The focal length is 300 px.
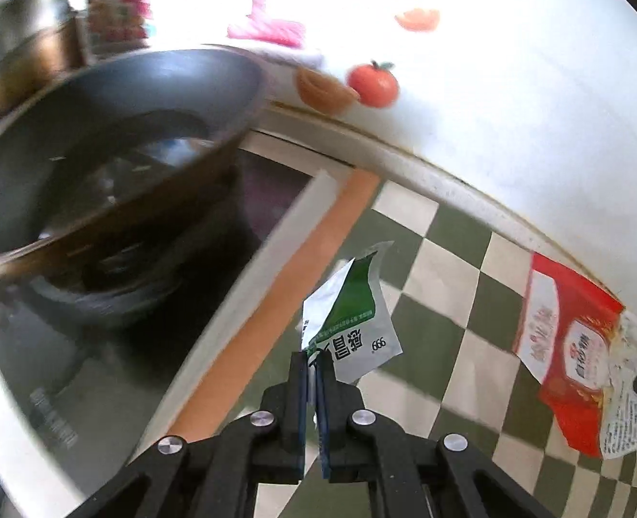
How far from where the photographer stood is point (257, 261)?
30.2cm

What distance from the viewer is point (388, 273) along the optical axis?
0.318 m

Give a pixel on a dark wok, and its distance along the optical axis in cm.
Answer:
[114,157], 29.4 cm

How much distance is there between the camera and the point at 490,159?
0.284 meters

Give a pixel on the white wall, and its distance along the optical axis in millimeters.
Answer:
[523,99], 210 millimeters

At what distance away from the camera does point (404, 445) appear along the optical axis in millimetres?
57

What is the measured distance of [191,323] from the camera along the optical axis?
0.836 feet

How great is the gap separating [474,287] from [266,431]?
1.077 ft

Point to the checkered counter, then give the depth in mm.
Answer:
(446, 340), 281 mm

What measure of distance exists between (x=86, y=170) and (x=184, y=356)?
27.4 cm

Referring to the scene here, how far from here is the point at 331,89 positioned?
1.071 ft

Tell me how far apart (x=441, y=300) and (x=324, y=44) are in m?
0.329

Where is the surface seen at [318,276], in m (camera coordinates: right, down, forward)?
(0.000, 0.018, 0.304)

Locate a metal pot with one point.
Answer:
[18, 51]

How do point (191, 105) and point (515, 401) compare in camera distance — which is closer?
point (515, 401)

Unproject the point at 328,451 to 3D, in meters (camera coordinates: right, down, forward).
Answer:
(0.003, 0.047, 0.061)

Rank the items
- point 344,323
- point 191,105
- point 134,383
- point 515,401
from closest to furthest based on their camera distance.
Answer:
point 344,323 → point 134,383 → point 515,401 → point 191,105

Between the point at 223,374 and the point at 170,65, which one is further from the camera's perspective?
the point at 170,65

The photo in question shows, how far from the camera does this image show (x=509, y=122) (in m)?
0.238

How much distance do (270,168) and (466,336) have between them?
0.323m

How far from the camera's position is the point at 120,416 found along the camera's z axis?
0.195m

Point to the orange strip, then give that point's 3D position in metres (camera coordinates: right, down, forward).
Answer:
(287, 312), at (-0.030, 0.051, 0.277)
